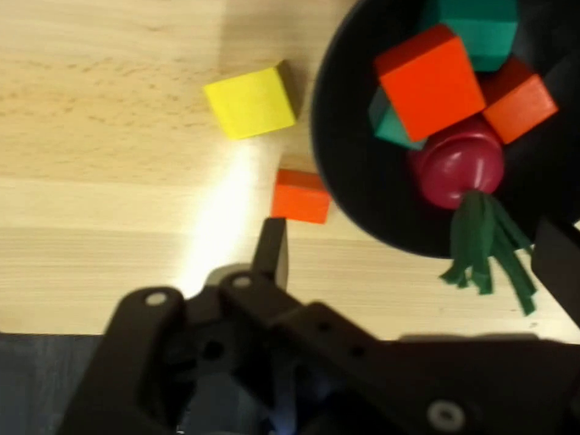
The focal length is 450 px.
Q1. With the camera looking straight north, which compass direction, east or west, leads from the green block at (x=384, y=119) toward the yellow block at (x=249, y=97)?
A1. West

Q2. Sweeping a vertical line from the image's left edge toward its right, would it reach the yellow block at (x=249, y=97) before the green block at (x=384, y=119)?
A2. Yes

